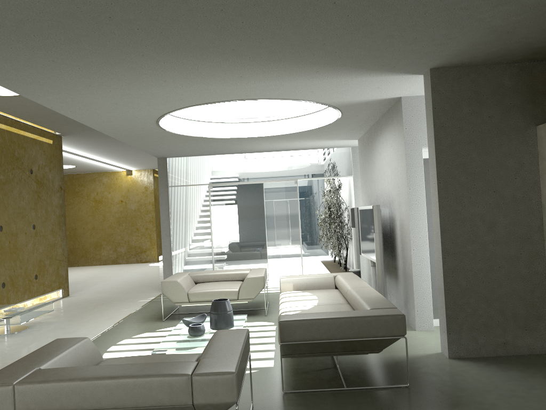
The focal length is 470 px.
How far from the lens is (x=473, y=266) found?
4.38m

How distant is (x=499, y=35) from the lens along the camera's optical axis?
366 centimetres

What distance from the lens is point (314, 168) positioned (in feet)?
31.0

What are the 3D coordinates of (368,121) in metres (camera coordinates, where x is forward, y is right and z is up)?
(6.89, 1.39, 1.22)

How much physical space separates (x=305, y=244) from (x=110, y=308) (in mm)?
8473

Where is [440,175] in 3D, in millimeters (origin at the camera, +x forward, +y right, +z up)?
(4409, 1558, 276)

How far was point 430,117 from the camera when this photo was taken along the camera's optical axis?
14.8ft

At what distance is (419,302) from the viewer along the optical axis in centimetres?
542

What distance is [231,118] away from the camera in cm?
743

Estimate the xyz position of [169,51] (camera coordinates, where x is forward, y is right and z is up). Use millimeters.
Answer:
(3597, -789, 1166)

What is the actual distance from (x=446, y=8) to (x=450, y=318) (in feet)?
8.92

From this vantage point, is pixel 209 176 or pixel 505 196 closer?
pixel 505 196

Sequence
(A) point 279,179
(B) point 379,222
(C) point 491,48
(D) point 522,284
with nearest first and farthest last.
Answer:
1. (C) point 491,48
2. (D) point 522,284
3. (B) point 379,222
4. (A) point 279,179

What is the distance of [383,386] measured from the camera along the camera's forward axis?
12.3ft

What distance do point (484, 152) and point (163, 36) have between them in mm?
3031

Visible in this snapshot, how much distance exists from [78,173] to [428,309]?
14.5 m

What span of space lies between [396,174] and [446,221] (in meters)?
1.59

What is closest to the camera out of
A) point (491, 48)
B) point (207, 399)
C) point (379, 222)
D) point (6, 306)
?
point (207, 399)

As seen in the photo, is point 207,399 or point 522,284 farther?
point 522,284

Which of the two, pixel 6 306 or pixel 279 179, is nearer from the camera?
pixel 6 306

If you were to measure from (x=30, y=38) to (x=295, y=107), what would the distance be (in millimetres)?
4236

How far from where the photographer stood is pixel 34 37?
10.4 feet

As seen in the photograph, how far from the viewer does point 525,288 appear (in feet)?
14.3
